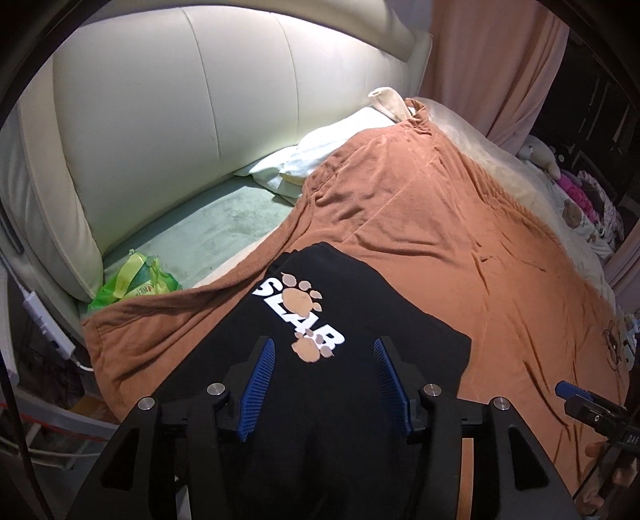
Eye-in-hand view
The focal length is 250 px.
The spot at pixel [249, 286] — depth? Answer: It's about 30.9 cm away.
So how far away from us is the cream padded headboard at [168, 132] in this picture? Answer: Estimated at 25.8 cm.
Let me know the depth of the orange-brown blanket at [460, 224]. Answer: Somewhere near 51.0 cm.
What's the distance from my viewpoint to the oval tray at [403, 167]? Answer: No oval tray in view, so I can't say.
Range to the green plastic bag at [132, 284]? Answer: Looks like 24.6 cm.
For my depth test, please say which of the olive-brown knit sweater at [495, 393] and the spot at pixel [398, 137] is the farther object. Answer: I can't find the olive-brown knit sweater in this picture.
